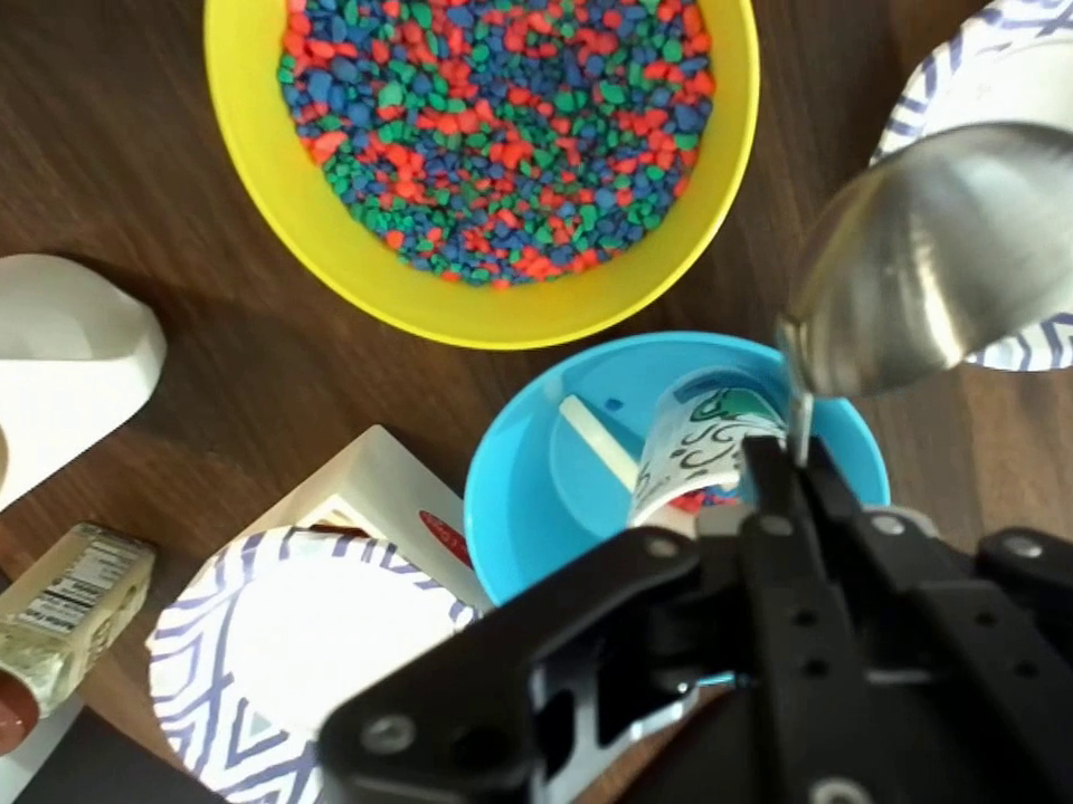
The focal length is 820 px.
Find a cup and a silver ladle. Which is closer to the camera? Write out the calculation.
Cup: at (701, 446), depth ≈ 29.1 cm
Silver ladle: at (969, 251), depth ≈ 12.7 cm
Comparison: 12.7 < 29.1
Closer to the camera: silver ladle
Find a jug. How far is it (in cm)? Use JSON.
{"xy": [70, 403], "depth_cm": 29.1}
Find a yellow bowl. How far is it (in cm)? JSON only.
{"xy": [494, 318], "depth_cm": 30.9}
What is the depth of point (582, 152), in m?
0.30
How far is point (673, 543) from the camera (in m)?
0.12
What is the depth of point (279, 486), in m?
0.41
